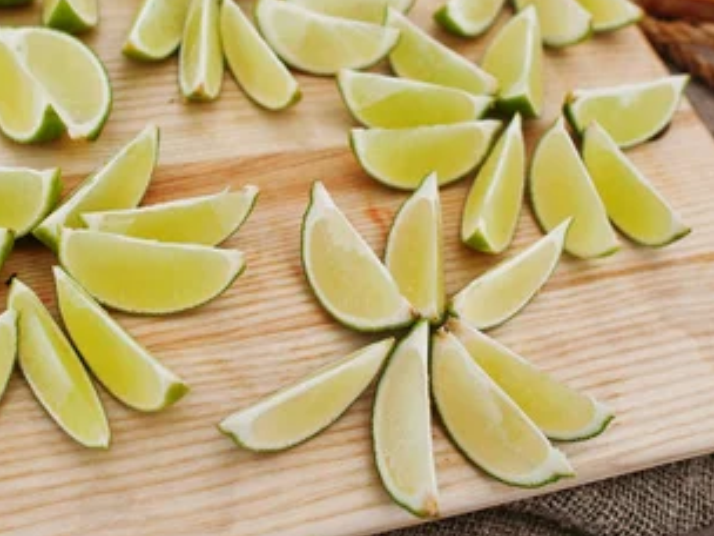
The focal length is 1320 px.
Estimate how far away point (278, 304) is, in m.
0.39
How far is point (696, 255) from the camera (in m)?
0.43
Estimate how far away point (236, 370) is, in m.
0.37
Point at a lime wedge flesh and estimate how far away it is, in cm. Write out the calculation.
Pixel: (407, 426)
Endpoints: (409, 511), (416, 323)
Size in pixels = sqrt((416 - 409)^2 + (511 - 323)^2) = 188 px
Real size: about 5.1 cm
Distance from the camera = focal length * real size / size in pixels = 1320 * 5.1 / 188 = 35.8 cm
